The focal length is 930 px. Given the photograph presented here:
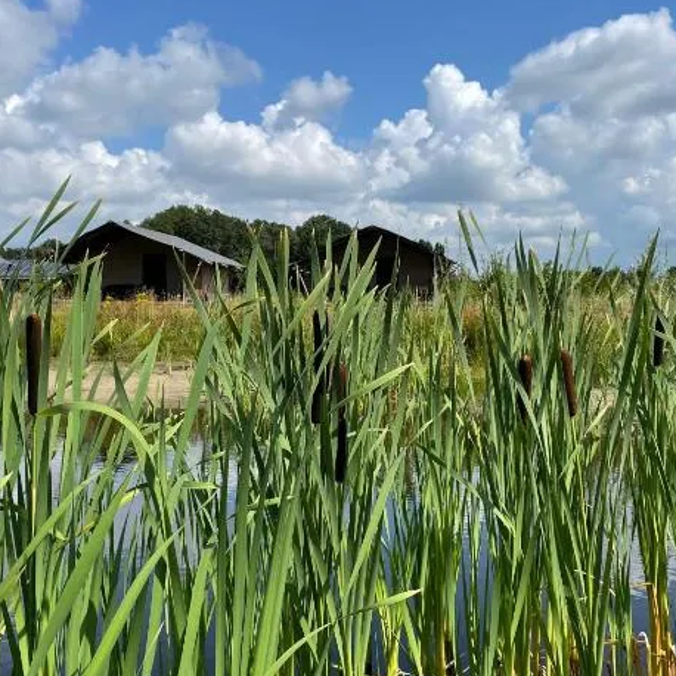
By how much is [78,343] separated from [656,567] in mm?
1148

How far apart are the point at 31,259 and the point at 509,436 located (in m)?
0.80

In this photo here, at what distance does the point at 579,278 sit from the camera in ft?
5.16

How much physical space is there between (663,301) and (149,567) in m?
1.63

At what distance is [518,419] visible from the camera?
1.27 meters

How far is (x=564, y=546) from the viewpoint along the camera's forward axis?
1.24m

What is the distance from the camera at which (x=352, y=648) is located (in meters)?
1.19

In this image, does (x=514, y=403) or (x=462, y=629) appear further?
(x=462, y=629)

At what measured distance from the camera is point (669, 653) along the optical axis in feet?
5.61

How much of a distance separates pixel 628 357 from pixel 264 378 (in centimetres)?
48

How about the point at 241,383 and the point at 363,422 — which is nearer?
the point at 363,422

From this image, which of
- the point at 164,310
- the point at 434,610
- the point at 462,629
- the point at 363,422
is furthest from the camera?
the point at 164,310

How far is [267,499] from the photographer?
119 centimetres

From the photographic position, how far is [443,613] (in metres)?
1.68

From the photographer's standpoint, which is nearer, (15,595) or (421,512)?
(15,595)

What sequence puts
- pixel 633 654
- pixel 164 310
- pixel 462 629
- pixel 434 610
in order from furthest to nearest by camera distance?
pixel 164 310, pixel 462 629, pixel 633 654, pixel 434 610

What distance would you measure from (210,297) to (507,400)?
1770mm

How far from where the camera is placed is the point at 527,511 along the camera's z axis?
3.85 feet

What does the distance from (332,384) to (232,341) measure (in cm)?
157

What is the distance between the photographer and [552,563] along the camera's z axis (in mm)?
1229

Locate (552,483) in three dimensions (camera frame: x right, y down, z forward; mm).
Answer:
(276, 187, 1191)

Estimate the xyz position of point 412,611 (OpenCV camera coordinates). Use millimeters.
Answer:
(161, 592, 2010)

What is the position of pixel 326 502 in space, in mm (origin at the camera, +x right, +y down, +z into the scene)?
(-12, 180, 1018)
